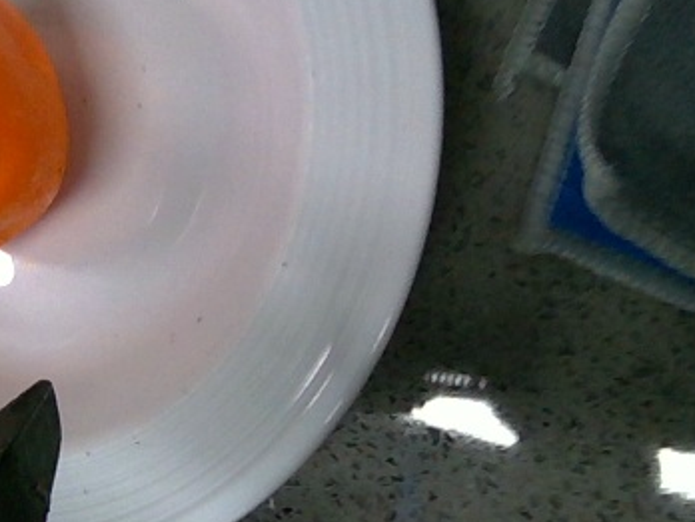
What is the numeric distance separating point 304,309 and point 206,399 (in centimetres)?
3.3

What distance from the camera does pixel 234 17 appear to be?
18.6 centimetres

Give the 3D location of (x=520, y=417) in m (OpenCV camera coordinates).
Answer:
(0.040, 0.037, 0.192)

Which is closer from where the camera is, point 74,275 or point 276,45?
point 276,45

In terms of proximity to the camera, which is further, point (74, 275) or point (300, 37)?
point (74, 275)

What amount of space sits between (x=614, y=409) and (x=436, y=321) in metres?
0.045

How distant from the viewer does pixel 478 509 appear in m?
0.194

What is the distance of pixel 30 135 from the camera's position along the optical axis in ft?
0.571

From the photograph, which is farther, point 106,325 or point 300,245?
point 106,325

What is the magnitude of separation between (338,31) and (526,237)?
0.210 feet

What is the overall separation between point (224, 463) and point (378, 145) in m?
0.079

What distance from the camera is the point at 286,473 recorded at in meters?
0.175

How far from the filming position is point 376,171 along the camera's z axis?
0.167m

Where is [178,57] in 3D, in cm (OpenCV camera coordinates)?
(-4.3, -5.2, 19.8)

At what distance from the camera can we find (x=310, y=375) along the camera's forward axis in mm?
174

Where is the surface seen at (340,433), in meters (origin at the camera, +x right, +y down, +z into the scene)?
(-0.002, 0.043, 0.202)

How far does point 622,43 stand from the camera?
16.4 centimetres

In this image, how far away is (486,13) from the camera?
0.190 meters

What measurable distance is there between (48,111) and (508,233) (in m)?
0.112

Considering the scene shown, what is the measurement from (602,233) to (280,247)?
2.77 inches

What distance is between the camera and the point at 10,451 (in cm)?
8.3
